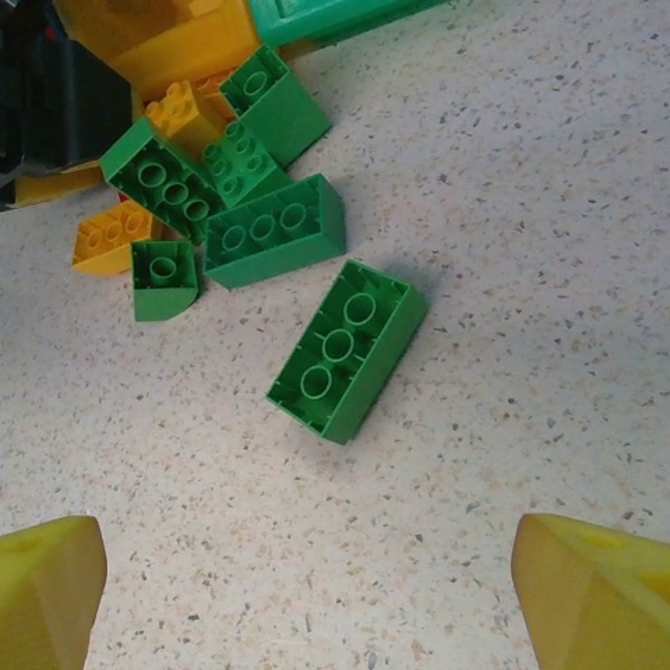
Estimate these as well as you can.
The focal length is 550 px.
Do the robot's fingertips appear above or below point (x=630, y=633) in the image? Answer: above
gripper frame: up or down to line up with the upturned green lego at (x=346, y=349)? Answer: down
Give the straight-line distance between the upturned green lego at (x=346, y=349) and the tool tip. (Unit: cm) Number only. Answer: 12.7
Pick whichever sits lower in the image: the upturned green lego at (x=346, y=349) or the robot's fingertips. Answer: the robot's fingertips
